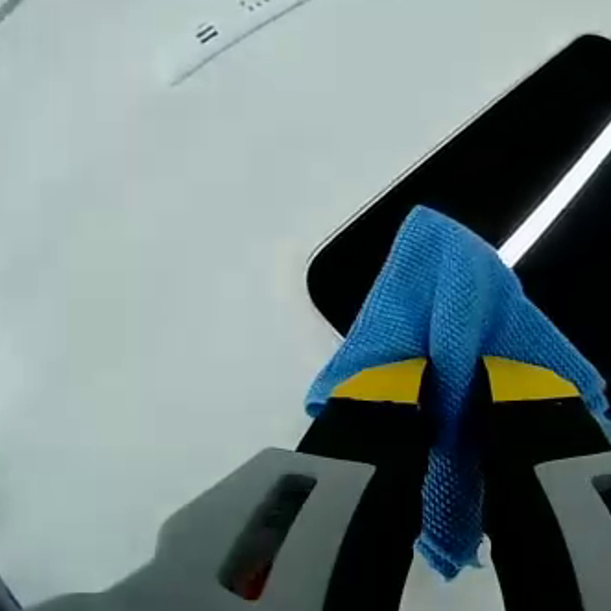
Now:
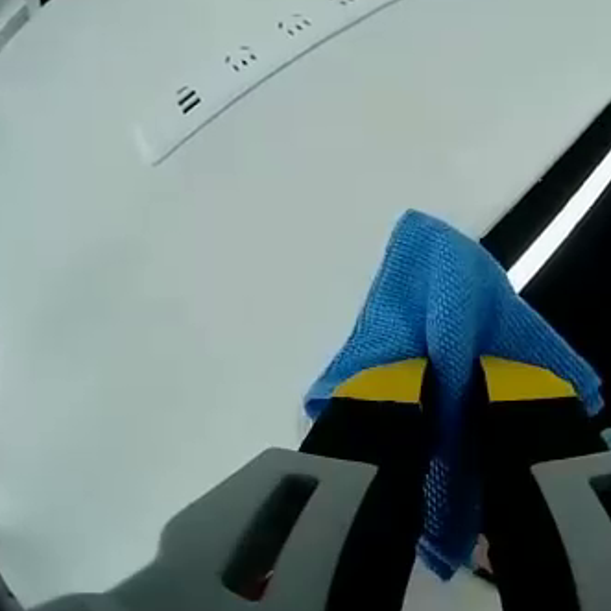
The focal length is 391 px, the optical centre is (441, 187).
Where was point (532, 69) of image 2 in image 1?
[512, 13]
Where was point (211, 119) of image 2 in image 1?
[225, 48]
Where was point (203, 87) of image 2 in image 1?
[220, 23]
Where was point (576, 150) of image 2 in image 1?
[550, 73]
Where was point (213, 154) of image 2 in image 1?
[227, 73]
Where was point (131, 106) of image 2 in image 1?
[147, 44]
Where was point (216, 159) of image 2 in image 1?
[231, 77]
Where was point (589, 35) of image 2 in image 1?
out of view
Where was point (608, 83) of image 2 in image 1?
[579, 28]
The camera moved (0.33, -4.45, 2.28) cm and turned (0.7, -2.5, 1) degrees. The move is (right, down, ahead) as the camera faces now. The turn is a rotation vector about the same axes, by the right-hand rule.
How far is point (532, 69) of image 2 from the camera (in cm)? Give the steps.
In image 1: (512, 13)
Lens distortion: too large to triangulate
Depth ≈ 21.2 cm
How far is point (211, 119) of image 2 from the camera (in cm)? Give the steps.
In image 1: (225, 48)
Lens distortion: too large to triangulate
Depth ≈ 19.3 cm
